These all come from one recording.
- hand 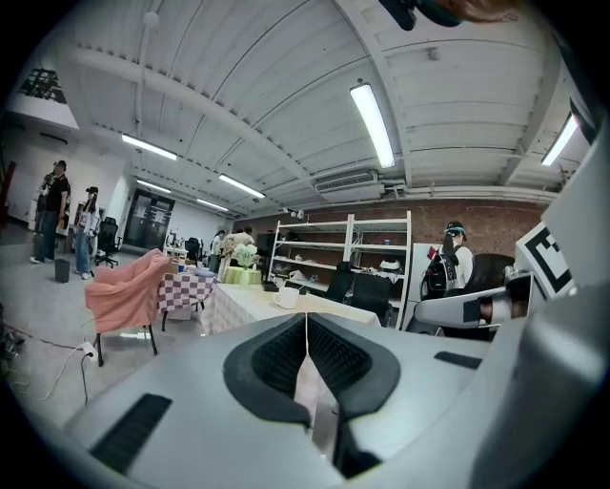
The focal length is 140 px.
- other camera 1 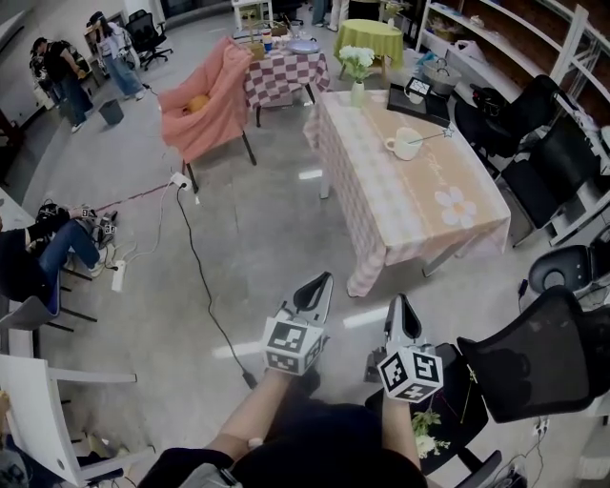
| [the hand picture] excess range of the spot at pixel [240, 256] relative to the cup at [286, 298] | 0.2 meters. |
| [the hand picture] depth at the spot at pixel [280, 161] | 2.3 meters. |
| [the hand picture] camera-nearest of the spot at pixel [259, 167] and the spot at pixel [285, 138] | The spot at pixel [285, 138]. |
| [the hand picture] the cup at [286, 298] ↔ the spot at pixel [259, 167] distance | 3.1 meters. |
